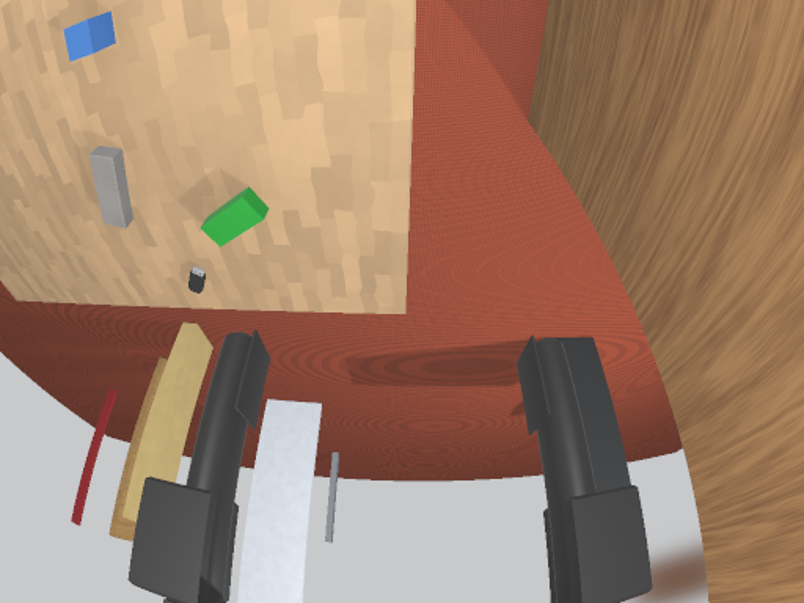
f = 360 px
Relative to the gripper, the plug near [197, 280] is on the left.
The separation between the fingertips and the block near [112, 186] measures 0.341 m.
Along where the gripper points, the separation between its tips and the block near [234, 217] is 0.189 m.
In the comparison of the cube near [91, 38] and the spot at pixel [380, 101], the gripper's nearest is the spot at pixel [380, 101].
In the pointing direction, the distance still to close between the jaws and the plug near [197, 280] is 0.200 m.
